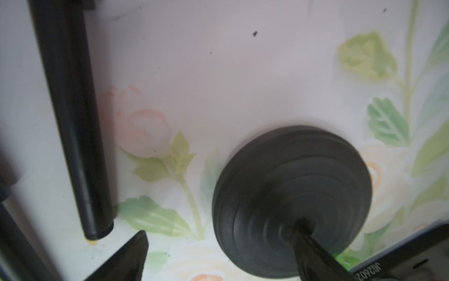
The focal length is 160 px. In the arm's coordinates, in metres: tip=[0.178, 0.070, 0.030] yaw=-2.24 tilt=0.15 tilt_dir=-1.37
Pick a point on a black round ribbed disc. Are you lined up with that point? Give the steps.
Black round ribbed disc: pixel (291, 182)
Going straight down, the gripper lands at: (220, 223)
Offset right in the picture ~ 0.044 m
Offset up in the picture ~ 0.028 m
Picture right, in the arm's axes = (cos(yaw), sin(yaw)) = (cos(-2.24), sin(-2.24)) = (-0.620, -0.784)
Picture up, in the arm's axes = (-sin(yaw), cos(yaw)) = (0.784, -0.620)
Move = offset right * picture right + offset up * picture up = 0.044 * (-0.620, -0.784) + 0.028 * (0.784, -0.620) = (-0.005, -0.052) m
Target = tip + move = (0.178, 0.070) + (-0.005, -0.052) = (0.173, 0.018) m
Length of the move = sqrt((-0.005)**2 + (-0.052)**2) = 0.052 m
Lined up (within 0.02 m)? 0.052 >= 0.02, so no
